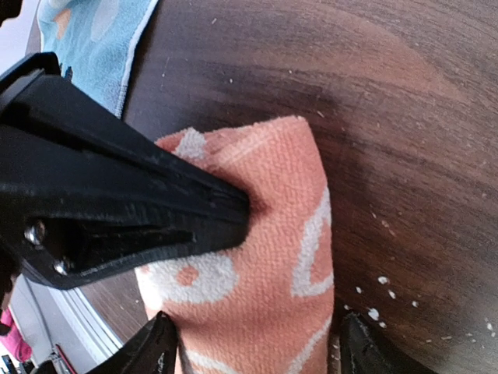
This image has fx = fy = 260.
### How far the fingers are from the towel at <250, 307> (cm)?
About 2.8 centimetres

